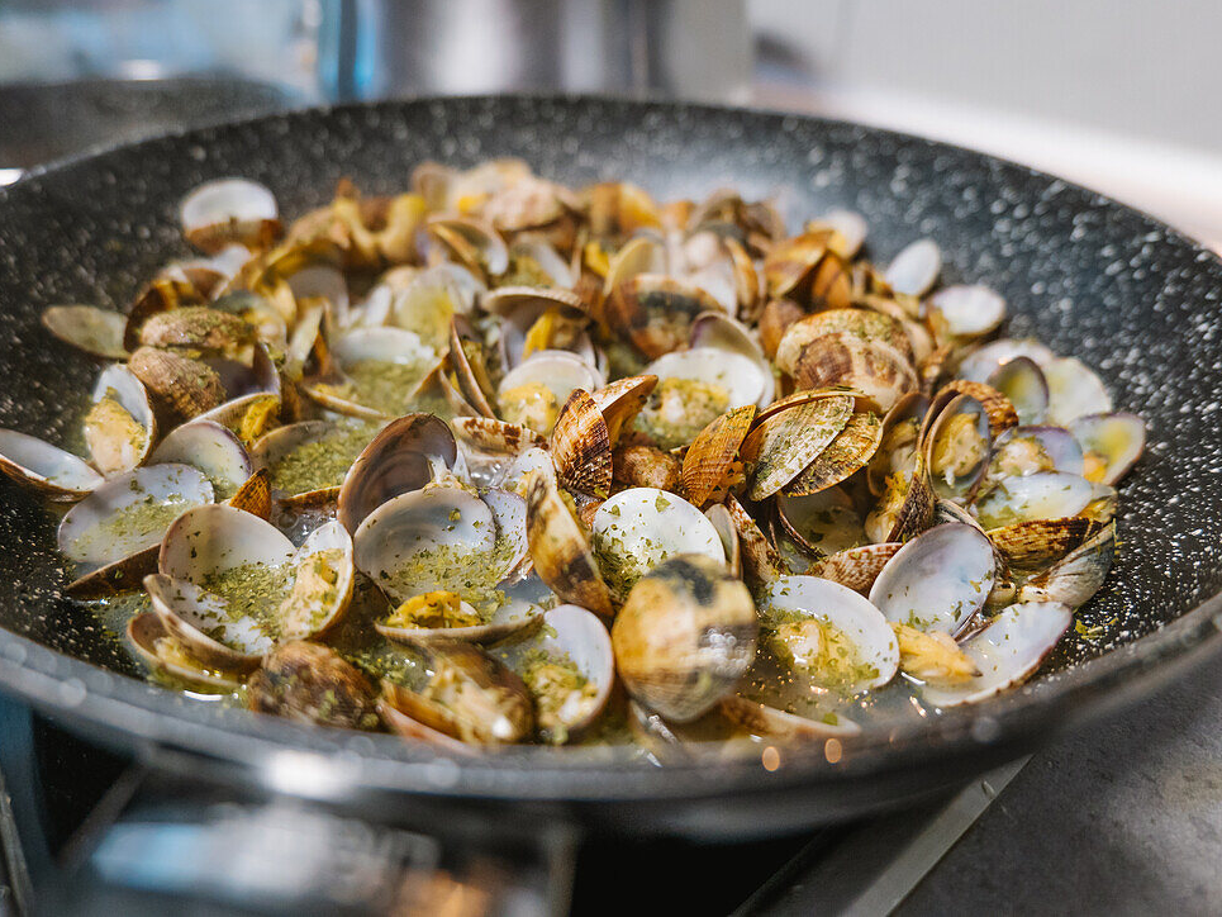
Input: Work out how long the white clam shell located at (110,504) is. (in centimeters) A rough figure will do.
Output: ~4 cm
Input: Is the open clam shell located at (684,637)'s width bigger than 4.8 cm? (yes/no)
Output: no
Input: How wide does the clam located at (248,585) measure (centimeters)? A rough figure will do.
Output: ~4 cm
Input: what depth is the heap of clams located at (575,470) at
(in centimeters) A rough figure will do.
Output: ~24 cm
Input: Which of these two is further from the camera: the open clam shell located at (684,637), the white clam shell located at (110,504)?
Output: the white clam shell
